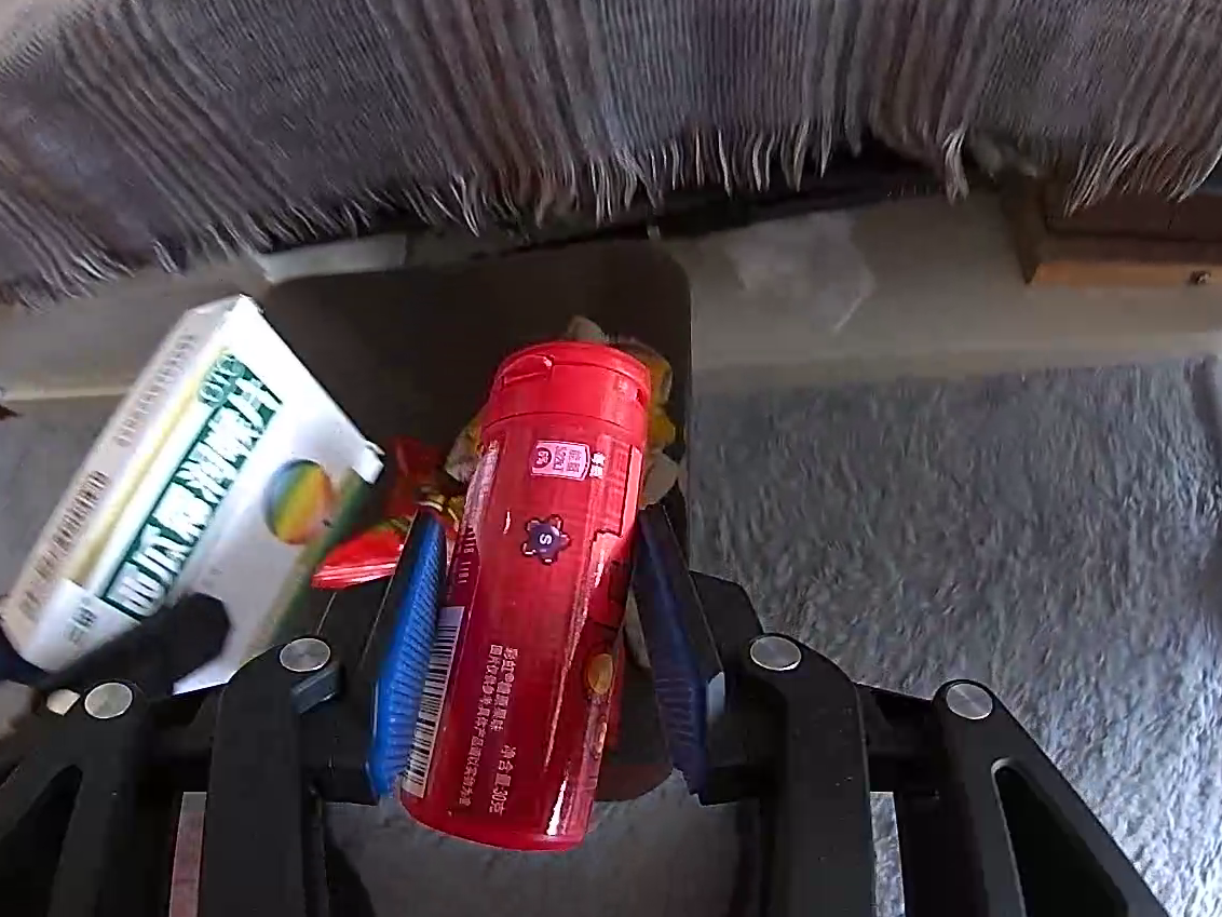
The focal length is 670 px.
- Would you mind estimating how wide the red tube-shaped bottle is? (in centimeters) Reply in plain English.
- Probably around 3.1 centimeters.
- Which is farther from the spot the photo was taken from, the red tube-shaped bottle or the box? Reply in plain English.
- It would be the box.
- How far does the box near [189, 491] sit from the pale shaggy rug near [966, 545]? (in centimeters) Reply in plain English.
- It's about 43.0 centimeters.
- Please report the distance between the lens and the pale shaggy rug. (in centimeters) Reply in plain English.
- Looks like 35.5 centimeters.
